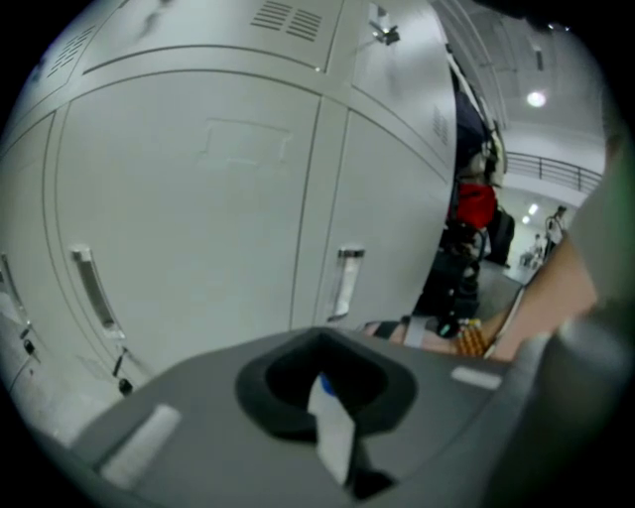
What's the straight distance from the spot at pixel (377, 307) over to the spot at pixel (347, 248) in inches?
5.7

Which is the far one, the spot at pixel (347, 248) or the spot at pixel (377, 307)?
spot at pixel (377, 307)

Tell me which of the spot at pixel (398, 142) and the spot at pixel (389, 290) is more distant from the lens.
spot at pixel (389, 290)

